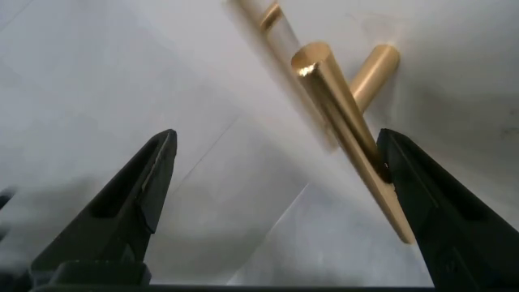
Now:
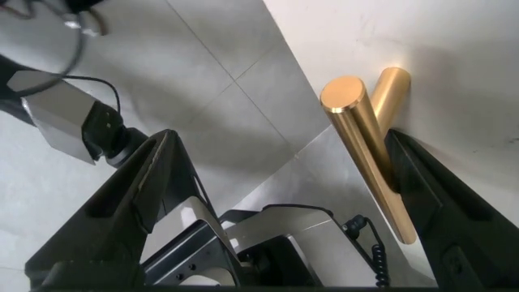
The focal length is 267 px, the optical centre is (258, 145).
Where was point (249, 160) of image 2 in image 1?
[213, 260]
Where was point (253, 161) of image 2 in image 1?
[217, 259]
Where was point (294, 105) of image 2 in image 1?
[246, 194]
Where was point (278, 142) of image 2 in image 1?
[240, 234]
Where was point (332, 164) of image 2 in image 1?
[302, 243]
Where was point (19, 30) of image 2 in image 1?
out of view
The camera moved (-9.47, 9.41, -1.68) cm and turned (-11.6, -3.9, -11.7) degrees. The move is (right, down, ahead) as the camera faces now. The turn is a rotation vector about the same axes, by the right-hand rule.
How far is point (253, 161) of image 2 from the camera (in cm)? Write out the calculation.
Match in image 1: (217, 259)
Lens distortion: small
Without the rotation = (217, 259) rotated by (11.6, 3.9, 11.7) degrees = (222, 191)
Parallax in x = 222 - 253 = -31 px
Pixels from centre = 222 - 258 = -36 px
Depth = (focal length · move right - pixels from centre · move ahead) / parallax = (267 · (-9.47) - (-36) · (-1.68)) / (-31) = (-2528.49 - 60.48) / (-31) = -2588.97 / (-31) = 83.5 cm
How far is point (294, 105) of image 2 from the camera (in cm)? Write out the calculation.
Match in image 1: (246, 194)
Lens distortion: small
Without the rotation = (246, 194) rotated by (11.6, 3.9, 11.7) degrees = (260, 138)
Parallax in x = 260 - 294 = -34 px
Pixels from centre = 260 - 258 = 2 px
Depth = (focal length · move right - pixels from centre · move ahead) / parallax = (267 · (-9.47) - 2 · (-1.68)) / (-34) = (-2528.49 - (-3.36)) / (-34) = -2525.13 / (-34) = 74.3 cm
